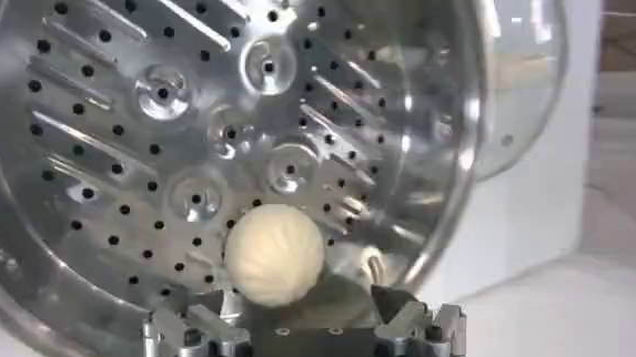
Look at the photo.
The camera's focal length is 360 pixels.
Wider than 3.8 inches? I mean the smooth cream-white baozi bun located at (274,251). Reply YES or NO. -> NO
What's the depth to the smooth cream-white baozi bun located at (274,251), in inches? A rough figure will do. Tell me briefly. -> 10 inches, roughly.
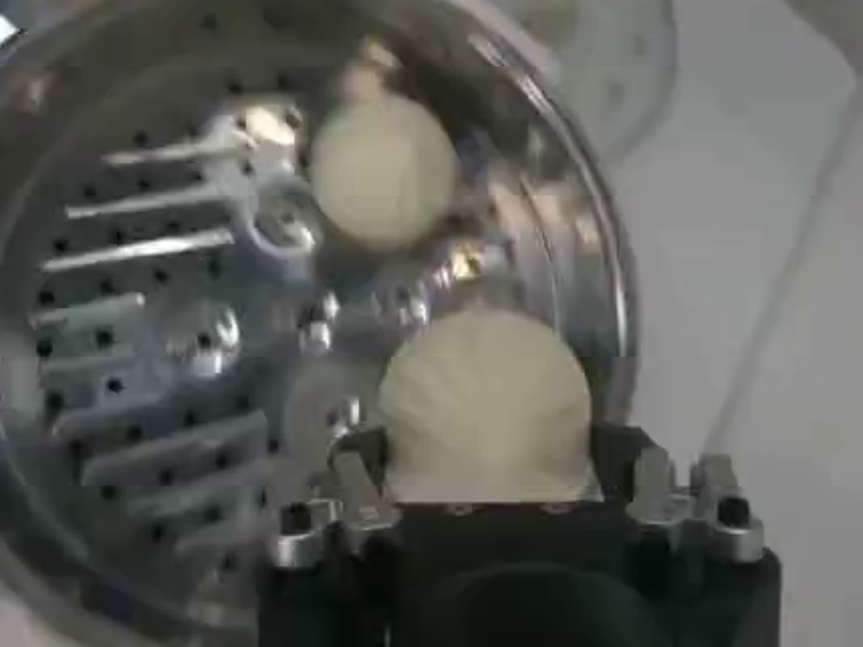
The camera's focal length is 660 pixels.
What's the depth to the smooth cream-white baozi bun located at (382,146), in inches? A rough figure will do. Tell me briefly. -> 12 inches, roughly.
